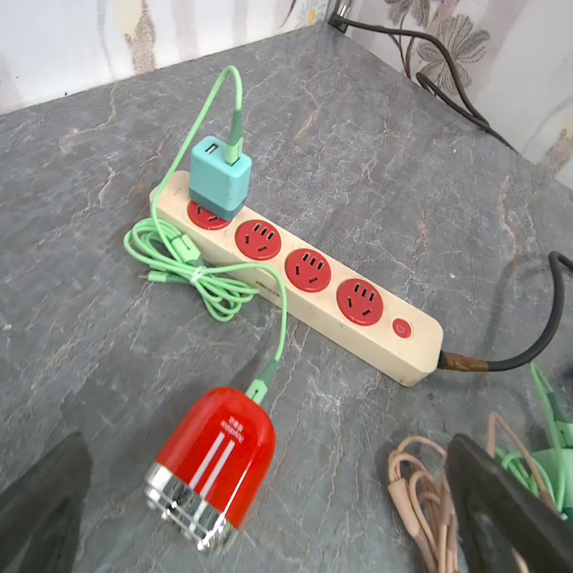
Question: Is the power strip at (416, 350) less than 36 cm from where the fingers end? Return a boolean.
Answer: true

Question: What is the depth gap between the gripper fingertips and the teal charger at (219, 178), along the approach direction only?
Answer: Close to 17.8 cm.

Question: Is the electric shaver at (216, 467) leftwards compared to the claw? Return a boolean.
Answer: true

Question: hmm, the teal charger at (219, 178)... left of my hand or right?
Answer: left

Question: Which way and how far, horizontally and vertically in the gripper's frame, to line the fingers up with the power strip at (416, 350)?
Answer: It's 10.4 cm right and 8.0 cm down.

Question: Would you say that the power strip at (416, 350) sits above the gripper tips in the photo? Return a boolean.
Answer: True.

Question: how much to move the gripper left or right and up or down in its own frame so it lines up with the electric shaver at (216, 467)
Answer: Go 2.8 cm left and 8.5 cm down.

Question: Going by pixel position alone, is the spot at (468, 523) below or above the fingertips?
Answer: In the picture, the spot at (468, 523) is below the fingertips.

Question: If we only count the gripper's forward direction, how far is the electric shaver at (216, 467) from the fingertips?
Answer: Estimated 5.3 cm.

